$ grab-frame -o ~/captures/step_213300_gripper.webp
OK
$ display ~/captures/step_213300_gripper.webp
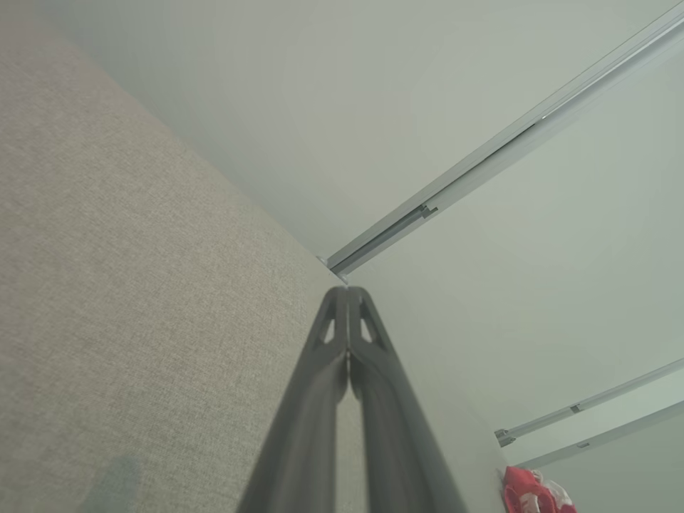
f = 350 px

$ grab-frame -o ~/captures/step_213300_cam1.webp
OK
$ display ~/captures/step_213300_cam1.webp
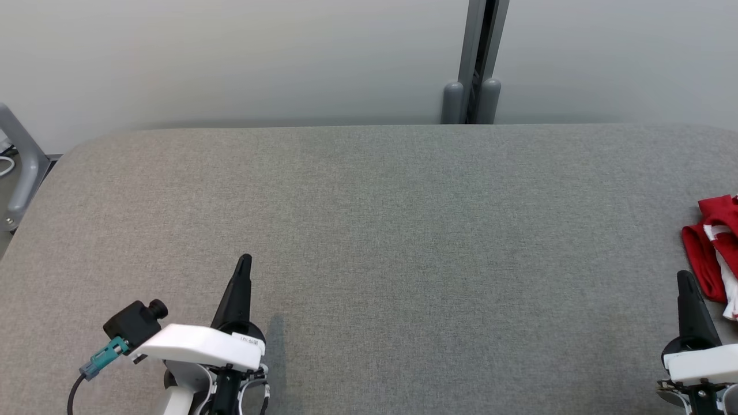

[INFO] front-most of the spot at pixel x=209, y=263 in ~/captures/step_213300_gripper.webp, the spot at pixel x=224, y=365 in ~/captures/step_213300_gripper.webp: the spot at pixel x=224, y=365 in ~/captures/step_213300_gripper.webp
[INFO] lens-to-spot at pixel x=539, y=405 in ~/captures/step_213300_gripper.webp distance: 110.2cm
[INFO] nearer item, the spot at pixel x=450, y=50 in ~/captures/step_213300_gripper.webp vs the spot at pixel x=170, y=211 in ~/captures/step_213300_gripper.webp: the spot at pixel x=170, y=211 in ~/captures/step_213300_gripper.webp
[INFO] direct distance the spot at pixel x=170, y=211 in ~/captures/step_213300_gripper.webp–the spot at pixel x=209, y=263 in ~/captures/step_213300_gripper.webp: 5.0cm
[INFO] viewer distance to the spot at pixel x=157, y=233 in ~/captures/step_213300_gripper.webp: 24.5cm
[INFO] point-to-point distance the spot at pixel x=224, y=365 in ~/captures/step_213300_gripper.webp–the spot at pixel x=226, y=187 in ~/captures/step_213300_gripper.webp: 22.2cm
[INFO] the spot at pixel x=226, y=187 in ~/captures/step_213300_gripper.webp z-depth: 38.2cm
